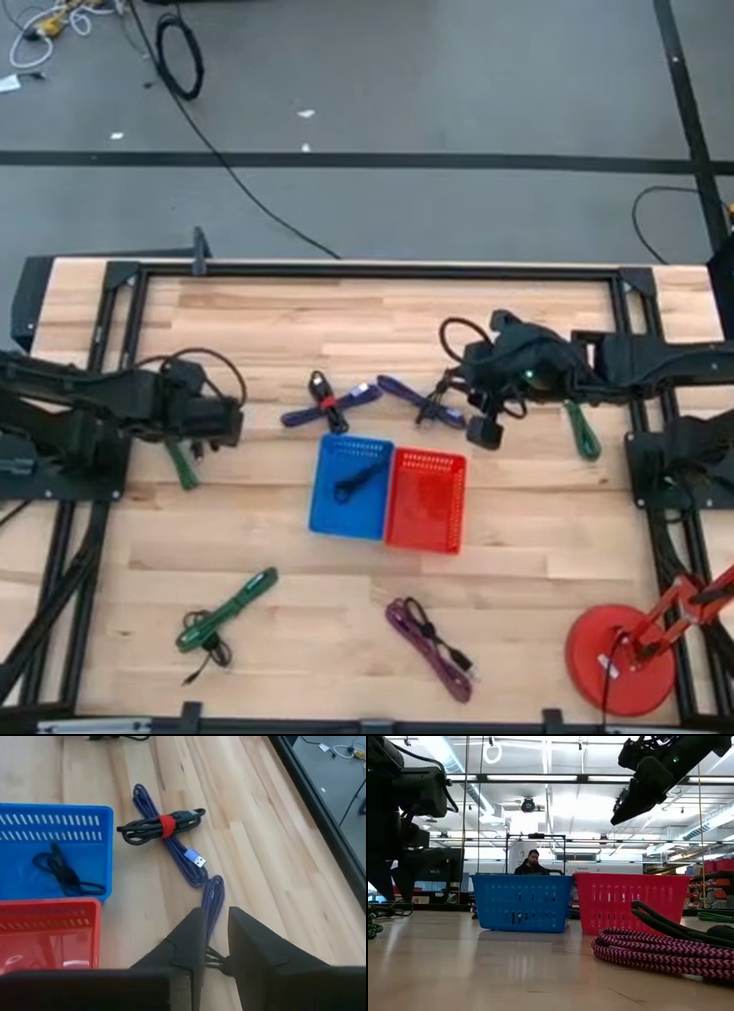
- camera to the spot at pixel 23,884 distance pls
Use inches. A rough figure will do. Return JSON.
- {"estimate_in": 11}
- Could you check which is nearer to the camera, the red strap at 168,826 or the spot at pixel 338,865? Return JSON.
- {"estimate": "red strap at 168,826"}
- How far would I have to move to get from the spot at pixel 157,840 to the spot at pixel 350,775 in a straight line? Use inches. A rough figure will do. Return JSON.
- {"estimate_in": 88}
